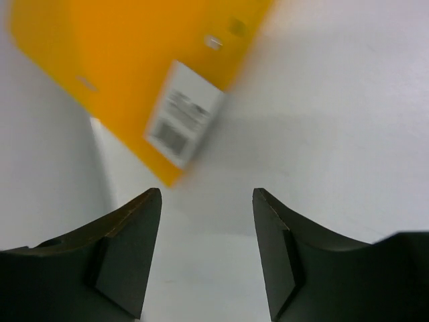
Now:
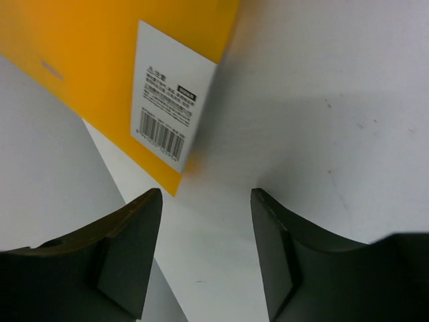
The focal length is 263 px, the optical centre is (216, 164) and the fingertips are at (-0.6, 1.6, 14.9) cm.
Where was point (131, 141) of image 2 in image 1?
[141, 141]
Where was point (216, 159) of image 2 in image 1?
[210, 161]
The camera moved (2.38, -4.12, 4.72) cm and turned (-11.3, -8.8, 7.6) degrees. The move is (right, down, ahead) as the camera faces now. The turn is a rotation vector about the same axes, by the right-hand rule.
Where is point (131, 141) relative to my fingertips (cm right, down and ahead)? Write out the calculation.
In image 1: (141, 141)
Lens distortion: small
Corrected for the turn = (141, 141) rotated by (11.3, 8.8, -7.6) degrees = (176, 96)
Parallax in x = 176 - 131 = 45 px
Pixels from centre = 176 - 216 = -40 px
Depth = (focal length * move right - pixels from centre * move ahead) / parallax = (263 * 2.38 - (-40) * 4.72) / 45 = (625.94 - (-188.8)) / 45 = 814.74 / 45 = 18.1 cm
Right of the camera = (x - centre x) * depth / focal length = (131 - 216) * 18.1 / 263 = -5.8 cm
Down from the camera = (y - centre y) * depth / focal length = (141 - 164) * 18.1 / 263 = -1.6 cm
Offset = (right, down, depth) - fingertips = (-5.8, -1.6, 18.1) - (-0.6, 1.6, 14.9) = (-5.2, -3.2, 3.2) cm
Would closing now pinch that exact spot? no
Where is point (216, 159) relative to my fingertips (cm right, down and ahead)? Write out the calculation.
In image 1: (210, 161)
Lens distortion: small
Corrected for the turn = (210, 161) rotated by (11.3, 8.8, -7.6) degrees = (247, 106)
Parallax in y = 106 - 159 = -53 px
Pixels from centre = 106 - 164 = -58 px
Depth = (focal length * move down - pixels from centre * move ahead) / parallax = (263 * (-4.12) - (-58) * 4.72) / (-53) = (-1083.56 - (-273.76)) / (-53) = -809.8 / (-53) = 15.3 cm
Right of the camera = (x - centre x) * depth / focal length = (216 - 216) * 15.3 / 263 = 0.0 cm
Down from the camera = (y - centre y) * depth / focal length = (159 - 164) * 15.3 / 263 = -0.3 cm
Offset = (right, down, depth) - fingertips = (0.0, -0.3, 15.3) - (-0.6, 1.6, 14.9) = (0.6, -1.9, 0.4) cm
Would closing now pinch that exact spot? no
